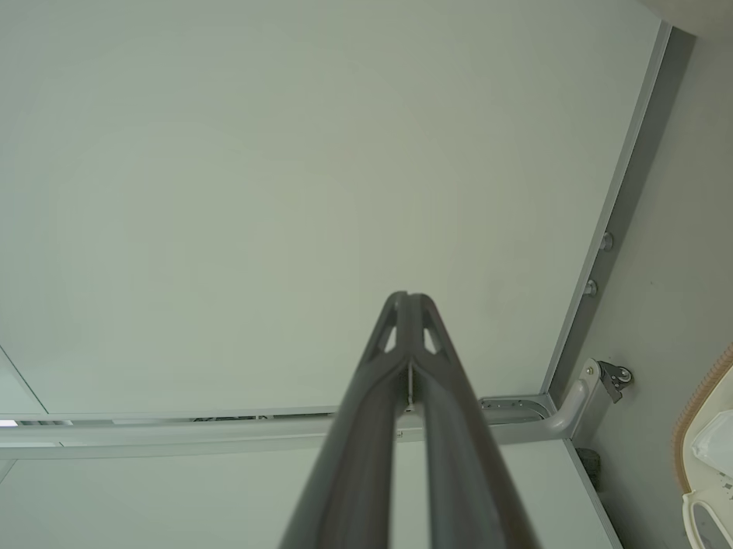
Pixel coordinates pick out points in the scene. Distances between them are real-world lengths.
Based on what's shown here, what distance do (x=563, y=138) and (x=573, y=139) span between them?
1.6cm

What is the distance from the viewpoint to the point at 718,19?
0.674 feet

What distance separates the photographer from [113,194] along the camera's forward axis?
63.0 cm

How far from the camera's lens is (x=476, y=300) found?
30.14 inches

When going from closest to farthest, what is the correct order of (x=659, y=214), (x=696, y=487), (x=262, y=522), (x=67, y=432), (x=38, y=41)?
(x=696, y=487) → (x=38, y=41) → (x=659, y=214) → (x=262, y=522) → (x=67, y=432)

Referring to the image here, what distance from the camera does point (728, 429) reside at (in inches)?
14.72

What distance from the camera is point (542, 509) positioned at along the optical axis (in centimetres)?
67.5

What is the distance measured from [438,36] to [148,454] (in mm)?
936

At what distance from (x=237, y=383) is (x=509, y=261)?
0.635m

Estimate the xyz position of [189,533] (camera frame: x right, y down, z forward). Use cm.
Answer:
(-30.6, 45.0, 67.2)

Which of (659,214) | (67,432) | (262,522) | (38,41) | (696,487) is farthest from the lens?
(67,432)

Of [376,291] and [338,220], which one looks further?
[376,291]

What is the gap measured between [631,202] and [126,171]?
880 mm

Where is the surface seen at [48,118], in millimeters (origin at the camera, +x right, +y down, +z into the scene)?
(-461, -227, 567)

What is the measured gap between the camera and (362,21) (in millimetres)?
513

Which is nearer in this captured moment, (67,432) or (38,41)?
(38,41)

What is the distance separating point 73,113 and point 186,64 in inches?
7.24

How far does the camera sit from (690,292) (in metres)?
0.549

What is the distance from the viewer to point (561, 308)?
0.777m

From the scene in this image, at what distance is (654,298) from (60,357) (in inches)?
45.29

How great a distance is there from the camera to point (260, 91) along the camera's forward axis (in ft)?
1.835

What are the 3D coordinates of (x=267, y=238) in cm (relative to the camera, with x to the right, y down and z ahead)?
(-17.2, -6.4, 68.2)
